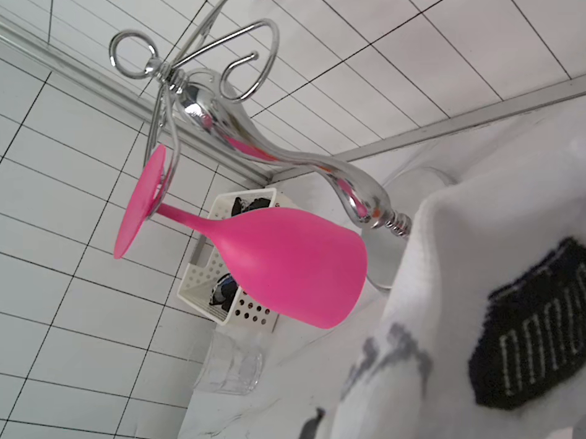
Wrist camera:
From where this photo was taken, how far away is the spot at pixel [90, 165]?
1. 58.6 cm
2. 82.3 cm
2. 82.3 cm
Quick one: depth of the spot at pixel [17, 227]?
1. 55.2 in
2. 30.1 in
2. 30.1 in
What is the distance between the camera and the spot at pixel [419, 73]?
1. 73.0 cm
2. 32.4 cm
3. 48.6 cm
3. 48.6 cm
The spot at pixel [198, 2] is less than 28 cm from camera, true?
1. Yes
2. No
2. No
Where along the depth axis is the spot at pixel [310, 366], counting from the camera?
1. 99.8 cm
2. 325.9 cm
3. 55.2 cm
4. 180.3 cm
3. 55.2 cm
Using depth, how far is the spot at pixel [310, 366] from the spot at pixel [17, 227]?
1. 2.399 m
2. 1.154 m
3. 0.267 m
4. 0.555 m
4. 0.555 m
